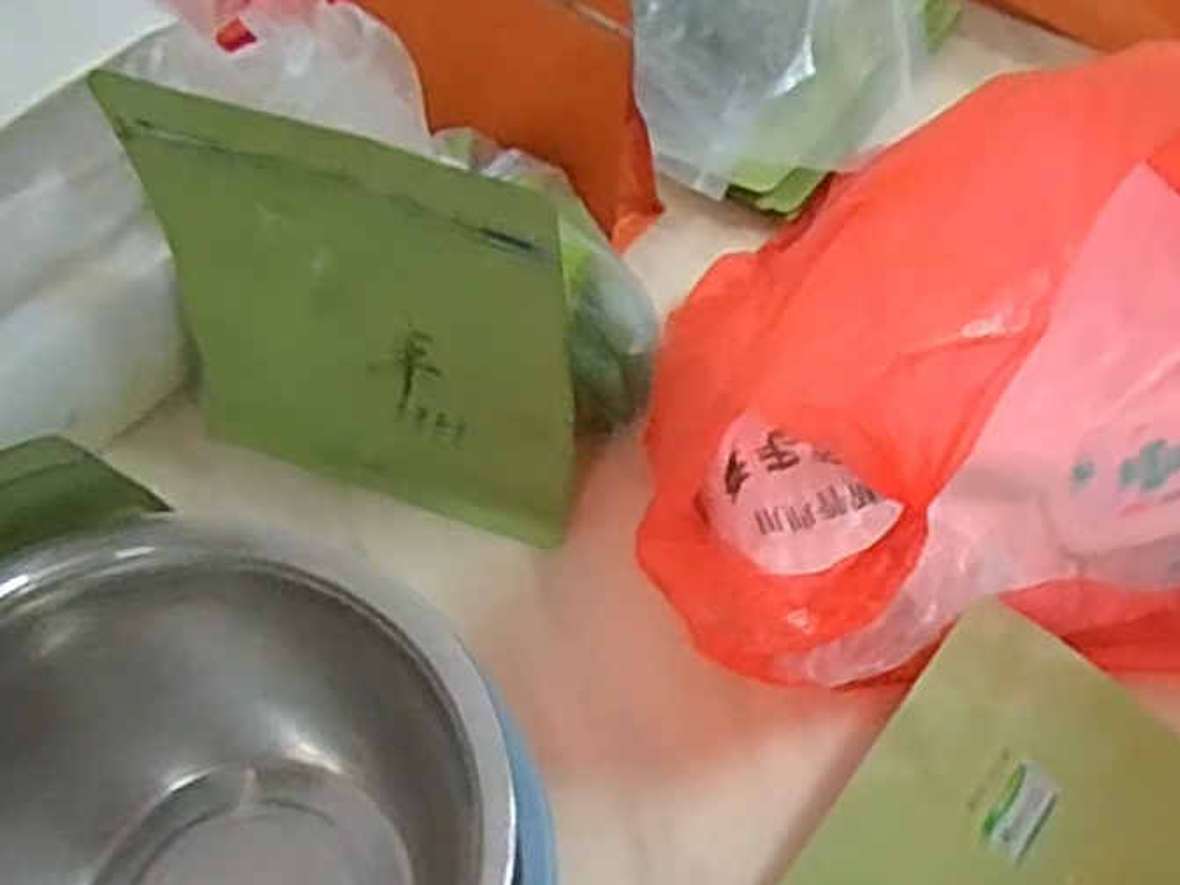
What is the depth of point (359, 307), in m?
0.610
